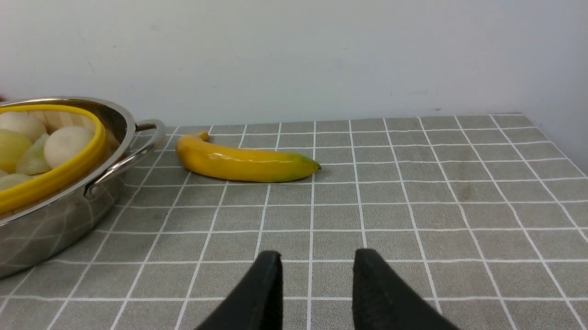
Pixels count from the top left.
Q1. How far is point <285, 139> from me, looking through this camera in mm? Answer in a sentence.
A1. Seen from the camera, point <285, 139> lies at a depth of 545 millimeters.

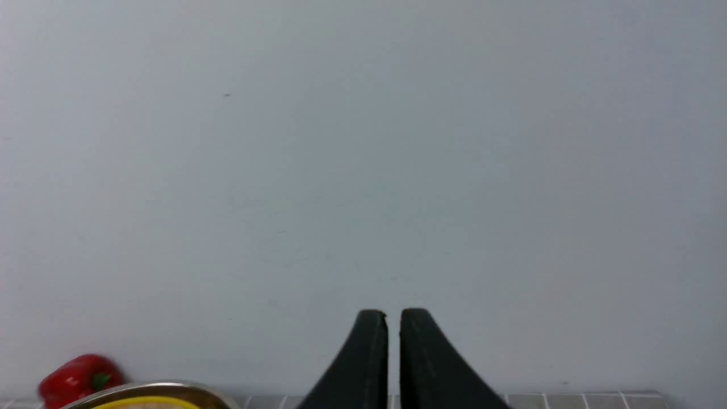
Q2. How far is point <543, 169> from me, looking through this camera in mm? Answer in a sentence.
A2. Seen from the camera, point <543, 169> lies at a depth of 547 millimeters.

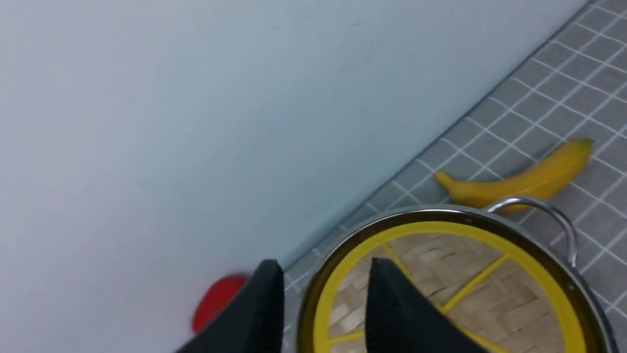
Q3. How far is point <567, 155> from me, looking through this camera in mm? Answer in a sentence.
A3. Seen from the camera, point <567, 155> lies at a depth of 488 millimeters.

